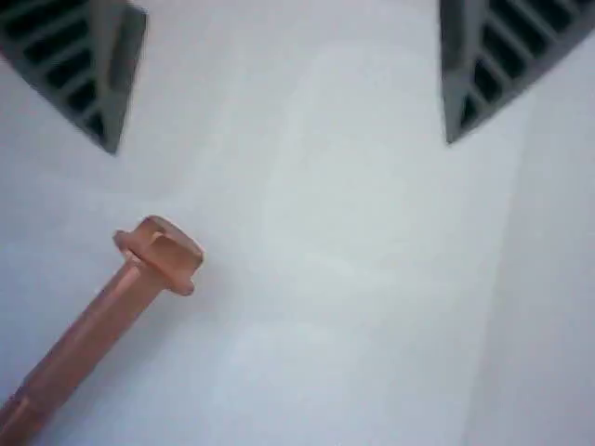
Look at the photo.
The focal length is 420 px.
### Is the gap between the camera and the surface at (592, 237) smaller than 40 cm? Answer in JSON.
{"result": true}

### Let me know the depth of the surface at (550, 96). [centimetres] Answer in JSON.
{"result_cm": 21.6}

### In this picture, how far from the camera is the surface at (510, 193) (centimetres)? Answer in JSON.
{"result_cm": 21.8}

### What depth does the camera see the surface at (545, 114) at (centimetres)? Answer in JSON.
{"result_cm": 21.6}

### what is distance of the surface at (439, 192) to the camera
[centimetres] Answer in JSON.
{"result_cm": 22.2}

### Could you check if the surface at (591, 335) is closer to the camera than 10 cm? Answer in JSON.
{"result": false}

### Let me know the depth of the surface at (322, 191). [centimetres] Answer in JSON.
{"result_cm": 22.8}

